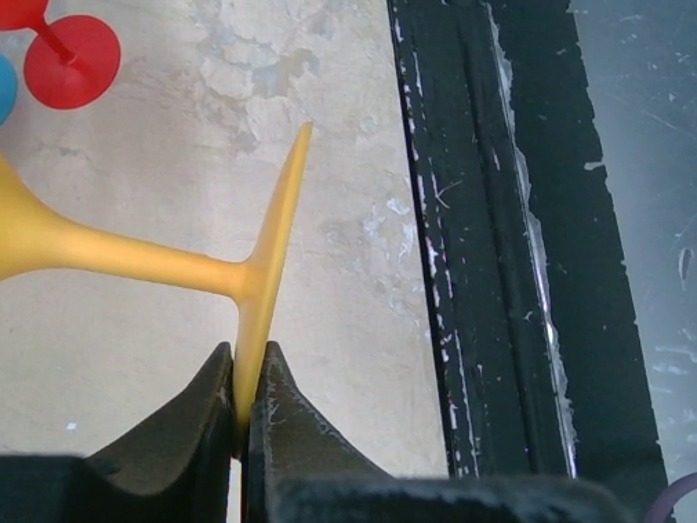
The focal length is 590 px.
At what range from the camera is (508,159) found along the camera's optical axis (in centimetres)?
38.1

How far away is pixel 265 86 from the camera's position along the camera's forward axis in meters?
0.402

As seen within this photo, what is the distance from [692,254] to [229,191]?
0.280 meters

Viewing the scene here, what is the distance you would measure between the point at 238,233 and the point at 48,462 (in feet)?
1.170

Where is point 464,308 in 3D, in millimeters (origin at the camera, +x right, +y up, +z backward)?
(68, -28, -365)

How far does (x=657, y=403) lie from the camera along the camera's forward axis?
348 mm

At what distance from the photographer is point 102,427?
361 millimetres

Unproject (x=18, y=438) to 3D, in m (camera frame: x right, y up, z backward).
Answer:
(-0.213, -0.114, -0.361)

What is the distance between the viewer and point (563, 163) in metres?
0.376

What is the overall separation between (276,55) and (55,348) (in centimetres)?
24.8

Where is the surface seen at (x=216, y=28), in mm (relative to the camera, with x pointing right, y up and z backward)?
(-95, 166, -412)

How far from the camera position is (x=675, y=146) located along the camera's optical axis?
1.231ft

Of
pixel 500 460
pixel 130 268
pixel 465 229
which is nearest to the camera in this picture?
pixel 130 268

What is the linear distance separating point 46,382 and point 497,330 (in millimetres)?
287

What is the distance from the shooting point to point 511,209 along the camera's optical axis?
375mm

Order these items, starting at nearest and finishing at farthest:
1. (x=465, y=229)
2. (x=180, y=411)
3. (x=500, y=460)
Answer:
(x=180, y=411) < (x=500, y=460) < (x=465, y=229)

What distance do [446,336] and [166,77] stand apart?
0.849 ft

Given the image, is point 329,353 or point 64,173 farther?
point 64,173

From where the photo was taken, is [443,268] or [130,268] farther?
[443,268]

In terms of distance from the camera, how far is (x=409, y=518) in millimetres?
32

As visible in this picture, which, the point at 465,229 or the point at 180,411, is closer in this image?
the point at 180,411

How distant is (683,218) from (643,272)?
40 millimetres

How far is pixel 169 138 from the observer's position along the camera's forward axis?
397mm
